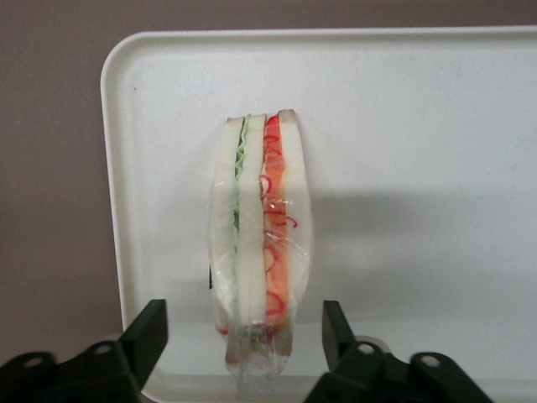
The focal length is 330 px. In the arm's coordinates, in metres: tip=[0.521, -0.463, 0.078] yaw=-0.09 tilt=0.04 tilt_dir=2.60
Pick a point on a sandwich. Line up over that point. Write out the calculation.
Sandwich: at (260, 243)
Spot straight below the gripper: (246, 310)
Error right in the image ≈ 0.008 m
Error up in the image ≈ 0.034 m
Image right, in the arm's axes = (cos(yaw), sin(yaw)) = (cos(-0.09), sin(-0.09)) = (0.996, -0.090)
Image up, in the arm's axes = (-sin(yaw), cos(yaw)) = (0.090, 0.996)
Move = error right · image right + error up · image up = 0.008 · (0.996, -0.090) + 0.034 · (0.090, 0.996) = (0.011, 0.033) m
New position = tip + move = (0.521, -0.463) + (0.011, 0.033) = (0.532, -0.430) m
Distance to move = √(0.011² + 0.033²) = 0.035 m
Already lined up (within 0.02 m)? 0.035 ≥ 0.02, so no
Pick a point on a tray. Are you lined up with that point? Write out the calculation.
Tray: at (420, 125)
Spot straight below the gripper: (246, 310)
Error right in the image ≈ 0.112 m
Error up in the image ≈ 0.095 m
Image right, in the arm's axes = (cos(yaw), sin(yaw)) = (cos(-0.09), sin(-0.09)) = (0.996, -0.090)
Image up, in the arm's axes = (-sin(yaw), cos(yaw)) = (0.090, 0.996)
Move = error right · image right + error up · image up = 0.112 · (0.996, -0.090) + 0.095 · (0.090, 0.996) = (0.120, 0.085) m
New position = tip + move = (0.521, -0.463) + (0.120, 0.085) = (0.641, -0.378) m
Distance to move = √(0.120² + 0.085²) = 0.147 m
Lined up (within 0.02 m)? 0.147 ≥ 0.02, so no
